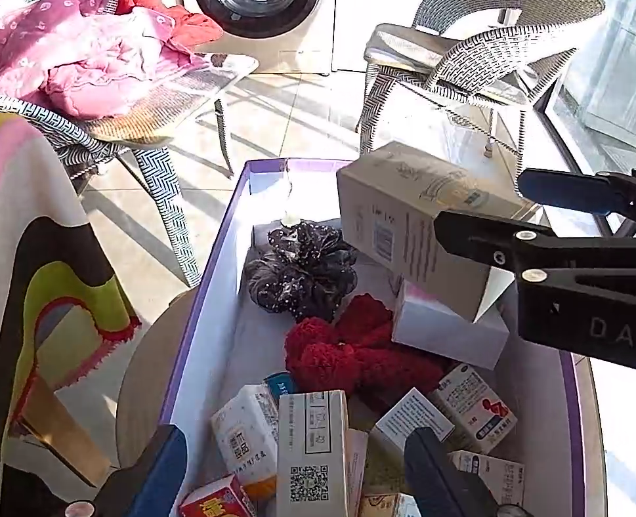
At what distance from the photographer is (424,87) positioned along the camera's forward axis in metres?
0.805

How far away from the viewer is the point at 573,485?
177 millimetres

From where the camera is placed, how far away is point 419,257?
0.190m

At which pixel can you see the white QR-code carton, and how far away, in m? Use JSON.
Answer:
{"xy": [310, 484], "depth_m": 0.203}

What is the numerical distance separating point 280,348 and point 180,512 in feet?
0.535

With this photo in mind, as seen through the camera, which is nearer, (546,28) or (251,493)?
(251,493)

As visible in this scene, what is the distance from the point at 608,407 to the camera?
0.697 meters

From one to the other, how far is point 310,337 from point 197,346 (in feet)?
0.316

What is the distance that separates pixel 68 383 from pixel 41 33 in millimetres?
609

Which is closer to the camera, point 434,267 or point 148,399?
point 434,267

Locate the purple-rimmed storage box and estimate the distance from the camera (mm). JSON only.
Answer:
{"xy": [202, 326], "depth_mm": 241}

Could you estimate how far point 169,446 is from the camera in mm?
92

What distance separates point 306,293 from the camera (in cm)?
33.2

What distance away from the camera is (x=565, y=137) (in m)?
1.359

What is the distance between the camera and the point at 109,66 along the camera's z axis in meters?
0.588

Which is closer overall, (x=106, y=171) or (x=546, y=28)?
(x=546, y=28)

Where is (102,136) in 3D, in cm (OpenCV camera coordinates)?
(-34.8, -21.6, 58.5)

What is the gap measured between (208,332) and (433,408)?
6.32 inches

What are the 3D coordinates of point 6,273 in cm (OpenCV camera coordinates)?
(-17.9, 0.1, 18.5)
